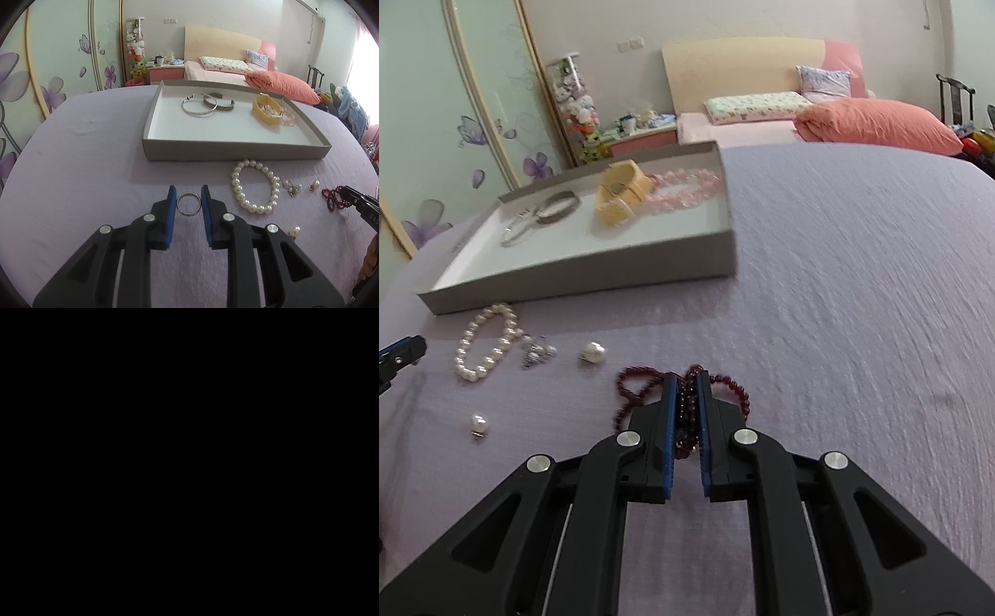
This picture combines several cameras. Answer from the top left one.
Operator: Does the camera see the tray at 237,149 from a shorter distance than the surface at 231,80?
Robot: yes
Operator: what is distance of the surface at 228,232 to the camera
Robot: The depth is 7 cm.
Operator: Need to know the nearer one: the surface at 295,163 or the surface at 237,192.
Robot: The closer one is the surface at 237,192.
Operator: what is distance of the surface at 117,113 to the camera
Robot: 26 cm or so.
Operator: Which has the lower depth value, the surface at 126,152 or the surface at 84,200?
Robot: The surface at 84,200 is closer to the camera.
